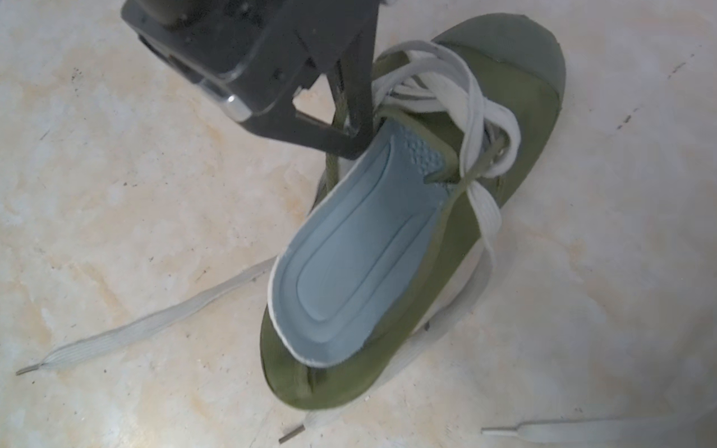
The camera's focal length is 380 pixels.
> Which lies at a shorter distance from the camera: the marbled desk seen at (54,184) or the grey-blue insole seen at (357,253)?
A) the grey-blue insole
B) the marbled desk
A)
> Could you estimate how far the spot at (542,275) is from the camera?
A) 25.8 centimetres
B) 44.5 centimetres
A)
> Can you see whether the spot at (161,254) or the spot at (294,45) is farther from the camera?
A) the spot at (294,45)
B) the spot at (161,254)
B)
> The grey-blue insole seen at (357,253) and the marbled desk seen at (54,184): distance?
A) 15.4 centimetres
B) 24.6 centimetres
B)
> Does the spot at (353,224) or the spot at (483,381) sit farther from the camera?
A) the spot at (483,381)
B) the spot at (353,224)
A)
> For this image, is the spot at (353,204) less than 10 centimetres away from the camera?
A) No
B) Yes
A)
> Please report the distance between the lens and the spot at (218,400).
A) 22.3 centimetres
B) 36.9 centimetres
A)
